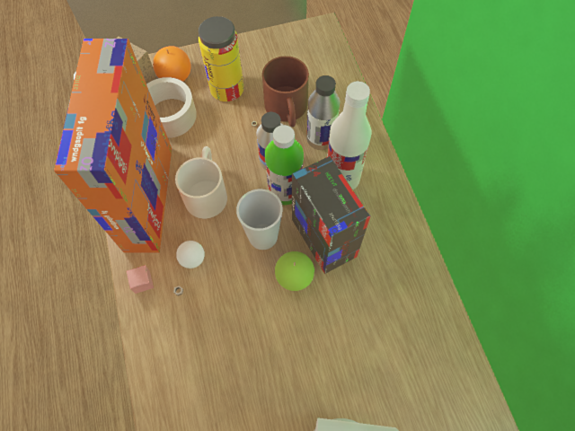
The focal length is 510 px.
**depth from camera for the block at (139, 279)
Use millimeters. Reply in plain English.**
In camera coordinates, the block at (139, 279) has a depth of 774 mm.

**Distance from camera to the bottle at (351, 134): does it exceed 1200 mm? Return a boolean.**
False

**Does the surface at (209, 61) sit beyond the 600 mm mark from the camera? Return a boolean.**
True

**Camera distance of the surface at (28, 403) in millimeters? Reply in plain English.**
Measured from the camera, the surface at (28, 403) is 1389 mm away.

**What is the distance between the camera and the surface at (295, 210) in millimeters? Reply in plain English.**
Along the camera's viewing axis, the surface at (295, 210) is 790 mm out.

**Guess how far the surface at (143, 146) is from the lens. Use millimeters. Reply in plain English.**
In camera coordinates, the surface at (143, 146) has a depth of 731 mm.

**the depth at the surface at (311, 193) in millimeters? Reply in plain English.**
The surface at (311, 193) appears at a camera distance of 689 mm.

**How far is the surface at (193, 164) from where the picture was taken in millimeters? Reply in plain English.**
Looking through the camera, the surface at (193, 164) is about 819 mm away.

